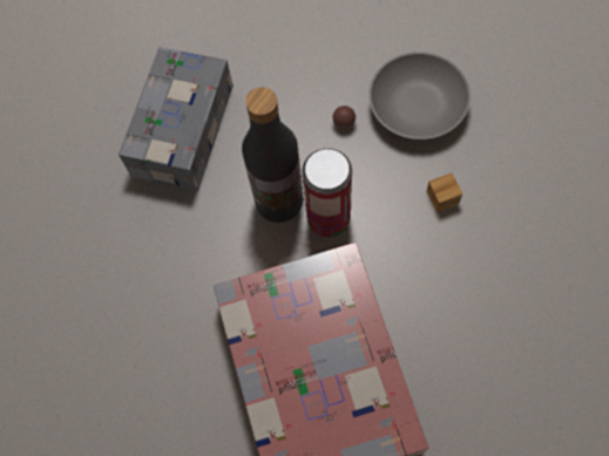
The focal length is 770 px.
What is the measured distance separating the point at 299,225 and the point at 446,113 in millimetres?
234

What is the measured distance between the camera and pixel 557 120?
96.7 cm

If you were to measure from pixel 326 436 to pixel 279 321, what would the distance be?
130mm

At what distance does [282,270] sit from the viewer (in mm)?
847

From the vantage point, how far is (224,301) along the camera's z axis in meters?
0.836

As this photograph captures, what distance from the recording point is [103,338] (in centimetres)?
88.7

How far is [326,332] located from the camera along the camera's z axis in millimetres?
819

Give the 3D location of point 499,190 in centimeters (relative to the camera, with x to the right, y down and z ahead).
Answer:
(23.4, -4.5, 93.5)

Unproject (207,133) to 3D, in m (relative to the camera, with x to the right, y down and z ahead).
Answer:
(-0.118, -0.115, 0.933)

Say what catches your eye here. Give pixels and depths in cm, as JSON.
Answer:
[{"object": "ball", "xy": [344, 117], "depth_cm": 95.0}, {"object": "box", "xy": [177, 118], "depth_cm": 92.1}, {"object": "can", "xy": [327, 191], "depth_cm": 80.0}, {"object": "bowl", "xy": [419, 95], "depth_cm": 98.4}]

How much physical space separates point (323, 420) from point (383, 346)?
100 mm

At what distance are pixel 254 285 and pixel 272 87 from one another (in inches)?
11.59

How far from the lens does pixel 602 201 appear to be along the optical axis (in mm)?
924

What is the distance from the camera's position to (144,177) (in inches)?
37.54

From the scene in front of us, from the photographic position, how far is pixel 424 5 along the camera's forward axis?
3.412 ft
